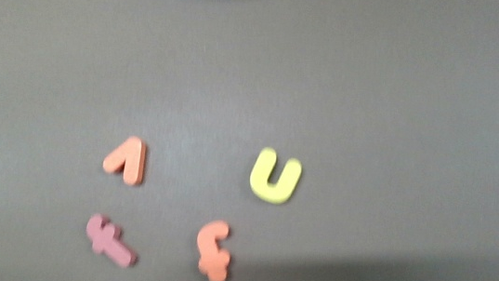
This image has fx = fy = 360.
The longest visible dimension of the pinkish-red letter is 3.4 cm.
In camera coordinates, the pinkish-red letter has a depth of 20.2 cm.
